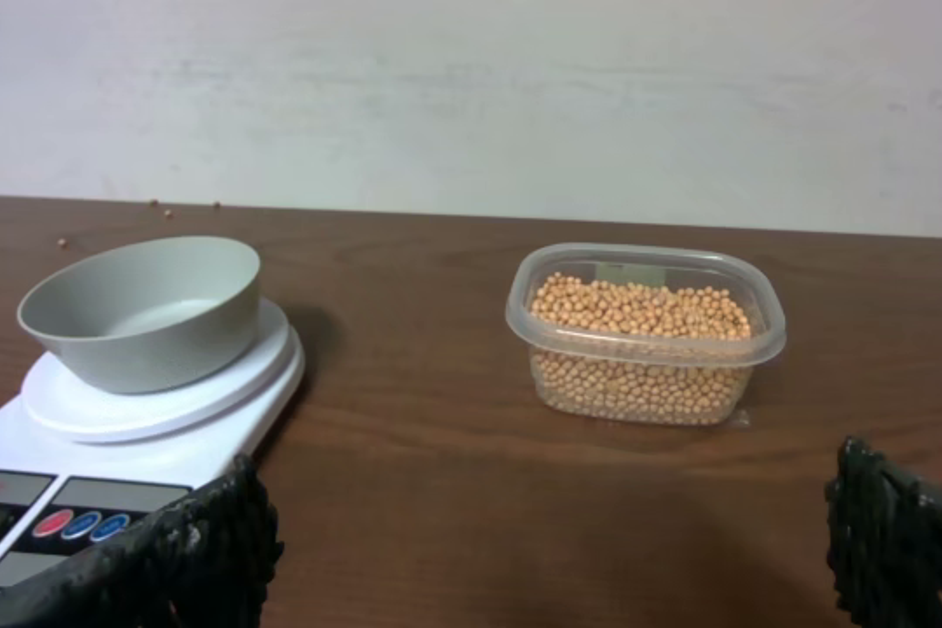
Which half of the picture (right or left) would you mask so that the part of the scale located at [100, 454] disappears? left
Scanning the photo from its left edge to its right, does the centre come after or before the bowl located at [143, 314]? after
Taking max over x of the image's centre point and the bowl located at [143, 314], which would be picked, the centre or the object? the centre
